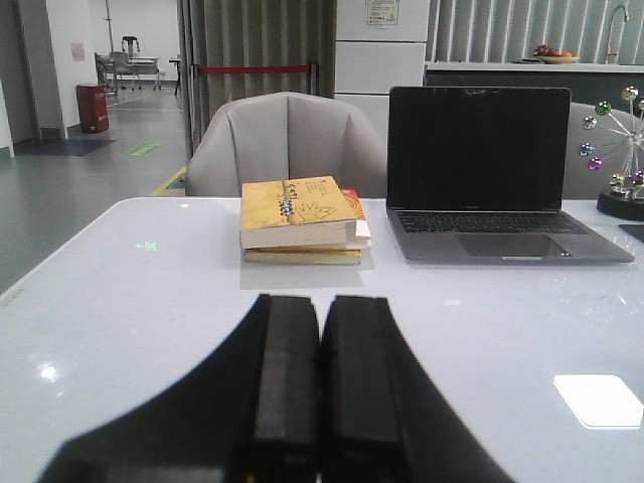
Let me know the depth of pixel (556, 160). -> About 32.8 inches from the camera.
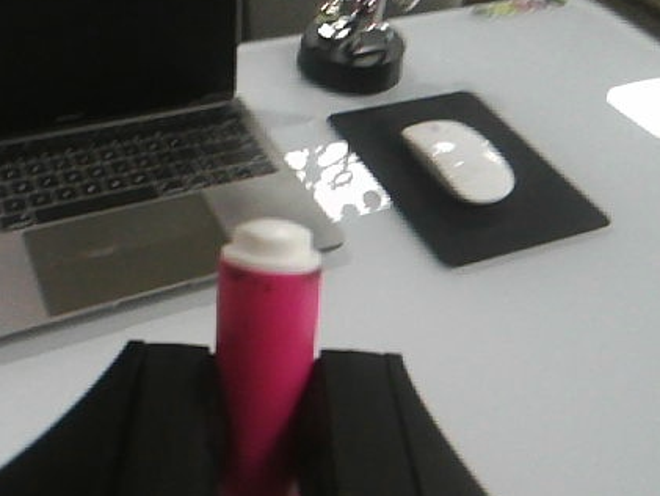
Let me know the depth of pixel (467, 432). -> About 18.8 inches from the camera.
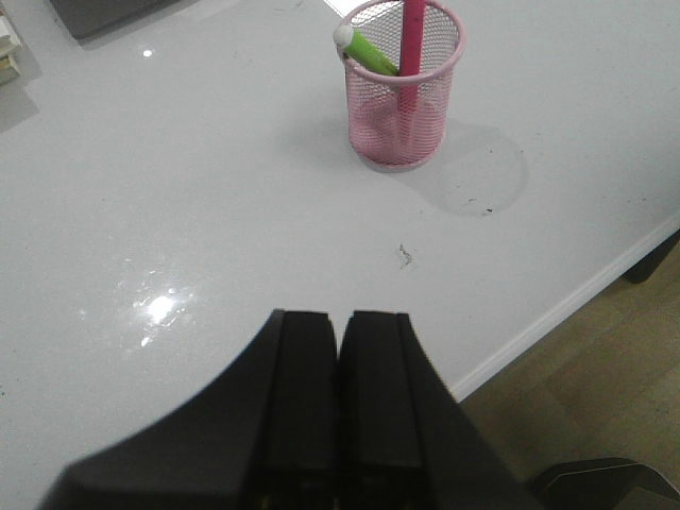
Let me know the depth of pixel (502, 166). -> About 16.4 inches from the camera.
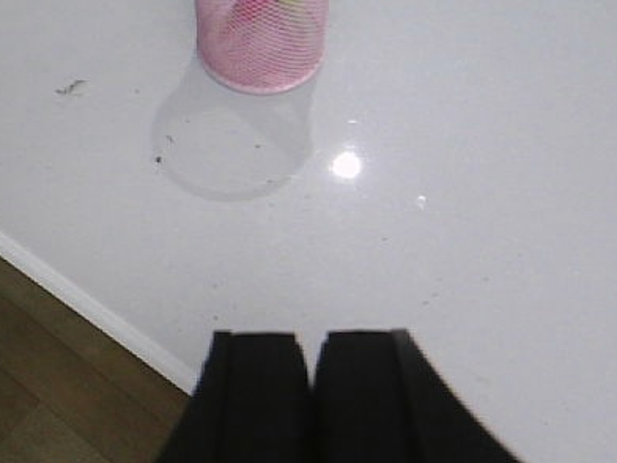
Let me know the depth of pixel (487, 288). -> About 16.4 inches from the camera.
